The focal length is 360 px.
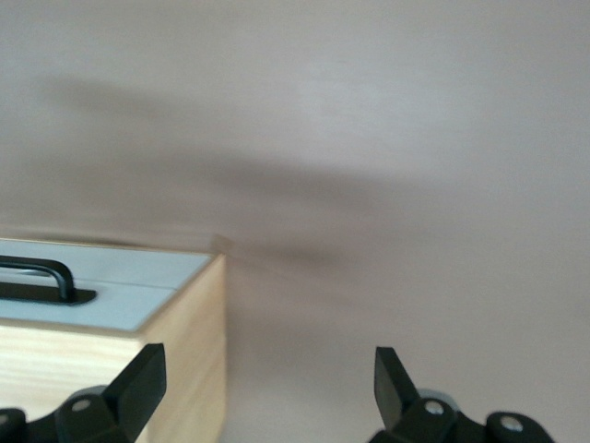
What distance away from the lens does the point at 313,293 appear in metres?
0.454

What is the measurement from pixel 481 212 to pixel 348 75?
218 millimetres

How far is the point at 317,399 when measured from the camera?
1.609 feet

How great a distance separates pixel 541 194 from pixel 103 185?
523 millimetres

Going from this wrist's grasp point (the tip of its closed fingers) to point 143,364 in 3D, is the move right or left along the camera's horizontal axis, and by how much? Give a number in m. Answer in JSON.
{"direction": "left", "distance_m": 0.046}

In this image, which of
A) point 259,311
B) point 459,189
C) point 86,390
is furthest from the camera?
point 259,311

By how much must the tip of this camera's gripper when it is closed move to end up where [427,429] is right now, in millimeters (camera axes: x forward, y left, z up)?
(-69, -46, 5)

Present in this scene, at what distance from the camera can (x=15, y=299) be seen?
30.3 centimetres

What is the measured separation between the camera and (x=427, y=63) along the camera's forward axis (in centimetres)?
37.8

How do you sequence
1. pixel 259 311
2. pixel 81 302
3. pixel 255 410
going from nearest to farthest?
pixel 81 302 < pixel 259 311 < pixel 255 410

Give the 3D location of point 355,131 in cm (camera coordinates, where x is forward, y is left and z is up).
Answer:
(40.2, -6.5, 10.3)

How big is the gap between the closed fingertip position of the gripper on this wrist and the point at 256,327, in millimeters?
322

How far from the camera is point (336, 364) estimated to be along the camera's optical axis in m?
0.475

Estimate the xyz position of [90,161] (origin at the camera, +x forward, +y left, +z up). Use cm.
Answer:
(44.3, 25.9, 7.7)

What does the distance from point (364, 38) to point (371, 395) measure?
0.443 metres

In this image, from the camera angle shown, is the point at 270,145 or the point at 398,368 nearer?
the point at 398,368

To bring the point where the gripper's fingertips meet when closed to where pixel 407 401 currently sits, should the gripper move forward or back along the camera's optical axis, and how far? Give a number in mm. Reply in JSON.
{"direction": "back", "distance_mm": 52}

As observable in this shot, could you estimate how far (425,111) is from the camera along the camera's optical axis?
390mm

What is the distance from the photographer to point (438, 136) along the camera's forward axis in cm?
39.4

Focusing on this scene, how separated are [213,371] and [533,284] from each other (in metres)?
0.399

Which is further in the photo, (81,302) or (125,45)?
(125,45)

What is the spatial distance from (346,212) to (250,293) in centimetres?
16.2

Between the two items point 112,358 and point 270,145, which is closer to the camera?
point 112,358

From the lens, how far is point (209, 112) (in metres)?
0.414

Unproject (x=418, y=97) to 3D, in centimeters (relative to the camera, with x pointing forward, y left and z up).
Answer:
(38.7, -13.3, 13.7)

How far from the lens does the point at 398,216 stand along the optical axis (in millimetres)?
420

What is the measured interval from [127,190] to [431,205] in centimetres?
37.2
